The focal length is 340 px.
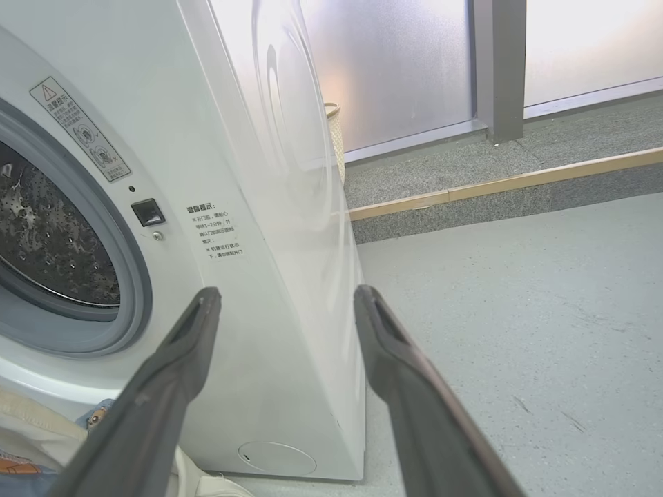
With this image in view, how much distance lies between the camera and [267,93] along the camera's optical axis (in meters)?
0.300

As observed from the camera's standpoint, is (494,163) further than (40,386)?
Yes

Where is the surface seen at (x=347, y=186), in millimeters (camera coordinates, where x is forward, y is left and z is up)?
(1112, -50, 199)

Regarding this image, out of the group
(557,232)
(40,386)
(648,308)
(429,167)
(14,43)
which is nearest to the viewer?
(14,43)

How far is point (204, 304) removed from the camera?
92 mm

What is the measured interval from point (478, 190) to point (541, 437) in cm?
59.7

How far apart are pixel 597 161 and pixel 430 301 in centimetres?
53.6

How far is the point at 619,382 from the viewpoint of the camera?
1.835ft

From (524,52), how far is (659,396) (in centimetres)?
85.7

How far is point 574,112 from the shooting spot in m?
1.115

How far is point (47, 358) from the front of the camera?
1.374ft

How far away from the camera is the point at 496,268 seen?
82.4 centimetres

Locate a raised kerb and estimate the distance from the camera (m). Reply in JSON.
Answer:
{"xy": [536, 179], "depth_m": 0.910}

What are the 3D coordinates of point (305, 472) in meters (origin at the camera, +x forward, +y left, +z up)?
(0.476, 0.037, -0.316)

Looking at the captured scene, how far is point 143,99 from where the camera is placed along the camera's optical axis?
19.9 cm

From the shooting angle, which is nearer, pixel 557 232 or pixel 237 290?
pixel 237 290

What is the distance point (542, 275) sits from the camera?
0.779 meters

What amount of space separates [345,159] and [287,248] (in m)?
0.935
